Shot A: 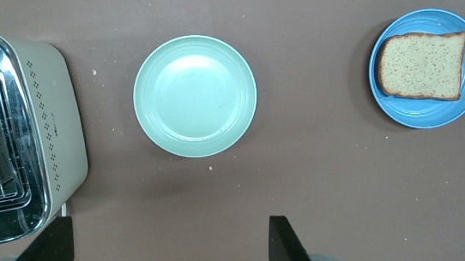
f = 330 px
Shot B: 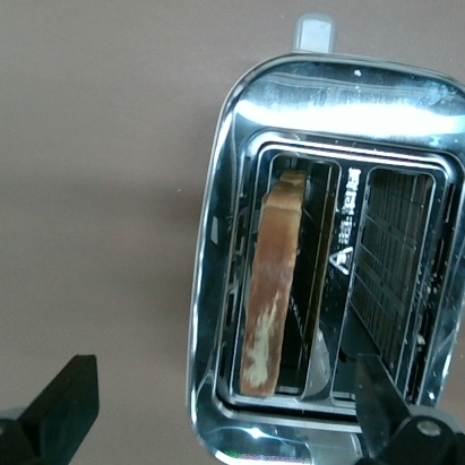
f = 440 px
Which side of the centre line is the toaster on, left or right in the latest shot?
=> right
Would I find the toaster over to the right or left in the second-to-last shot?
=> left
